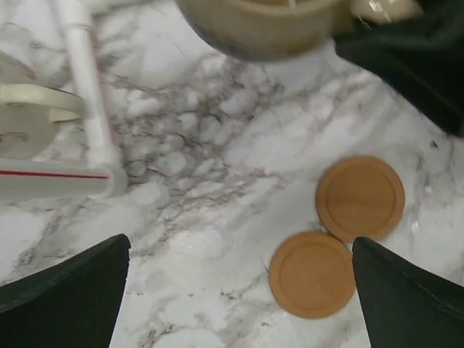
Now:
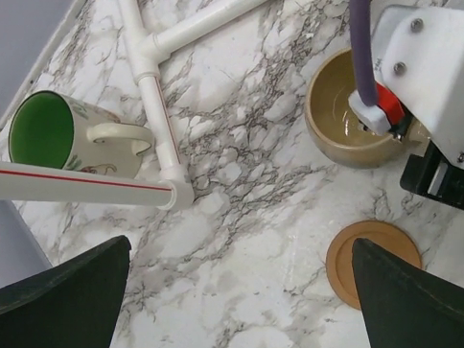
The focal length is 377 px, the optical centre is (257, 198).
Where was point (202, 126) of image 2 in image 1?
[144, 103]
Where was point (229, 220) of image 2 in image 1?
[167, 214]
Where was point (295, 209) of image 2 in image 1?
[243, 212]
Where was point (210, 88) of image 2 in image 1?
[158, 61]
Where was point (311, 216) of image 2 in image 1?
[258, 220]
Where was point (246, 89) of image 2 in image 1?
[202, 72]
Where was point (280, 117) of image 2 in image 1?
[237, 112]
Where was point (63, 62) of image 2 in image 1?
out of view
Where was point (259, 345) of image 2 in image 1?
[188, 347]
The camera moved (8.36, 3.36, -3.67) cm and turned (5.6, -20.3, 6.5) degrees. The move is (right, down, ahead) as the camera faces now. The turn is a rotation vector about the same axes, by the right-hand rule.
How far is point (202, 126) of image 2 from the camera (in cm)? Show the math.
In image 1: (144, 103)
Lens distortion: small
With the camera's turn undone = (144, 103) rotated by (-5.6, 20.3, -6.5) degrees = (274, 150)
Disparity in x = 274 - 202 = 72 px
Pixels from centre = 274 - 257 = 17 px
Depth = (focal length * move right - pixels from centre * move ahead) / disparity = (377 * 8.36 - 17 * (-3.67)) / 72 = (3151.72 - (-62.39)) / 72 = 3214.11 / 72 = 44.6 cm
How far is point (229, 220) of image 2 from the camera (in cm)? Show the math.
In image 1: (167, 214)
Lens distortion: small
With the camera's turn undone = (167, 214) rotated by (-5.6, 20.3, -6.5) degrees = (307, 253)
Disparity in x = 307 - 229 = 78 px
Pixels from centre = 307 - 257 = 50 px
Depth = (focal length * move right - pixels from centre * move ahead) / disparity = (377 * 8.36 - 50 * (-3.67)) / 78 = (3151.72 - (-183.5)) / 78 = 3335.22 / 78 = 42.8 cm
